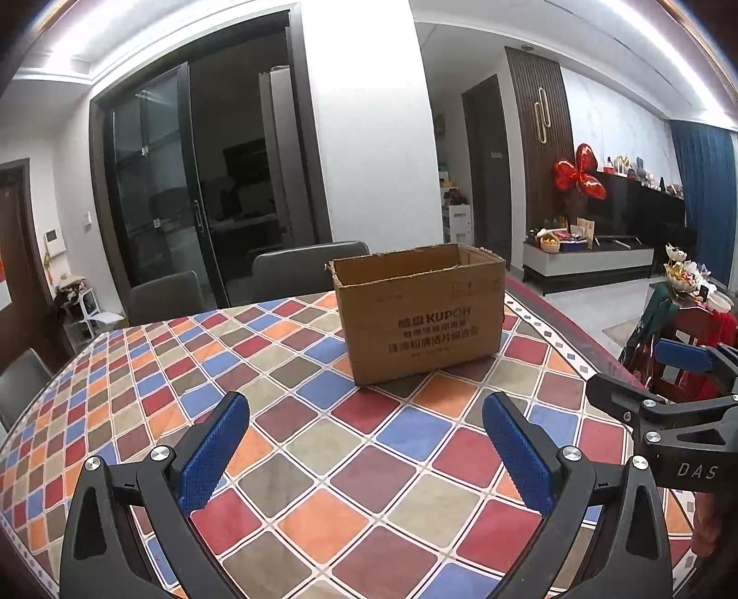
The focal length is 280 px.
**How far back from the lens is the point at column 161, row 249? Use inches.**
57.1 in

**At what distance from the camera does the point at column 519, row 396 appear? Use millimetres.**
329 mm

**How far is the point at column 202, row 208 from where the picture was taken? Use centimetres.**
136.5 cm

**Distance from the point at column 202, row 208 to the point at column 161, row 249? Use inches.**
16.9 in

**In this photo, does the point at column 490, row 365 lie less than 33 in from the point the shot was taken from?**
yes

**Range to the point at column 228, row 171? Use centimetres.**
144.1 cm

